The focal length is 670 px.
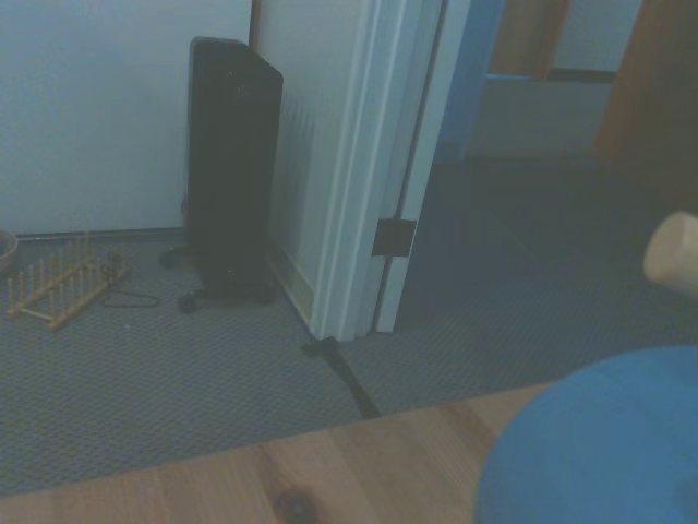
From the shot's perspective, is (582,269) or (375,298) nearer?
(375,298)

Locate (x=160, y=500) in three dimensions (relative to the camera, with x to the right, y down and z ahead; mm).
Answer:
(-86, 109, 314)

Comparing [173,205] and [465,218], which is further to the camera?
[465,218]

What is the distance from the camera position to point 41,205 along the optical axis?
6.710ft

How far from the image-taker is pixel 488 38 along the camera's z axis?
316.2 cm

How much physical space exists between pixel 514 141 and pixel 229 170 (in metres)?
2.521

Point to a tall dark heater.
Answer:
[230, 176]

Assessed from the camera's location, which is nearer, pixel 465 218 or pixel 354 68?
pixel 354 68

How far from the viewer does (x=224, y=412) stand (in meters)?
1.525

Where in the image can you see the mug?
[596, 448]

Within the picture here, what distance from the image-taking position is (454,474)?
0.357m

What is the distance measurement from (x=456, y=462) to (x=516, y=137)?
3.775 m

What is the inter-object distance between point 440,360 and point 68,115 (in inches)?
50.15

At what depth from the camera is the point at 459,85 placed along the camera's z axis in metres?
3.229

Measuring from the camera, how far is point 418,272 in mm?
2273

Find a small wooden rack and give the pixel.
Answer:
(64, 286)

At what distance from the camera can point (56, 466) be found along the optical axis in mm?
1326

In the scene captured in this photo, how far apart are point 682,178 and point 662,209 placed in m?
0.323

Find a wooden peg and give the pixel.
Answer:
[672, 252]

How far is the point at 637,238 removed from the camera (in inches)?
111.40

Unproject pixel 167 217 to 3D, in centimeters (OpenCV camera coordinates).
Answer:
(-59.5, -15.9, 222.7)
